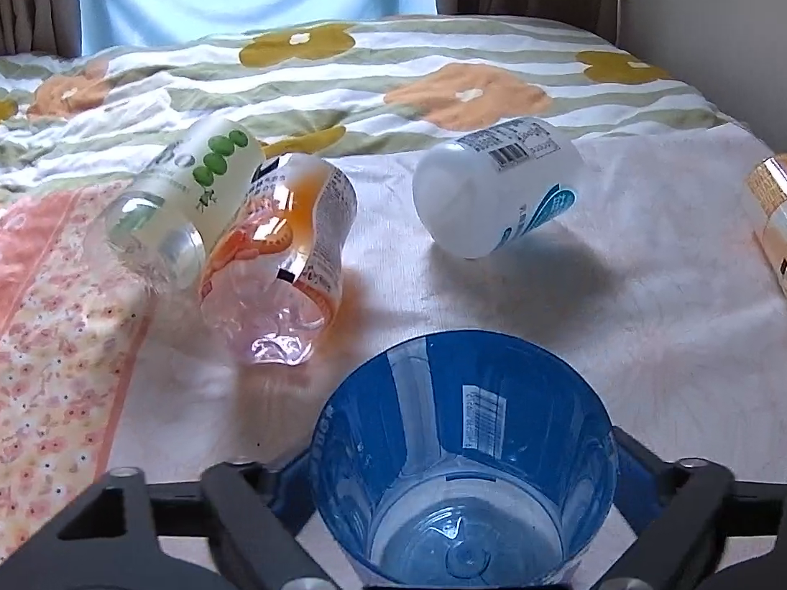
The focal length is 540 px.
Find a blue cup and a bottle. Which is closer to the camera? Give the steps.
Blue cup: at (463, 461), depth ≈ 13.7 cm
Bottle: at (487, 187), depth ≈ 24.0 cm
Comparison: 13.7 < 24.0
Closer: blue cup
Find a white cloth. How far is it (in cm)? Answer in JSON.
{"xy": [651, 285], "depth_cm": 27.2}
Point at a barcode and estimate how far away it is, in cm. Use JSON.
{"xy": [484, 408], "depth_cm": 13.1}
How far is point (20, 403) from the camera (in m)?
0.193
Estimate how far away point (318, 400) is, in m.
0.212
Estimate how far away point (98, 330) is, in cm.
22.9
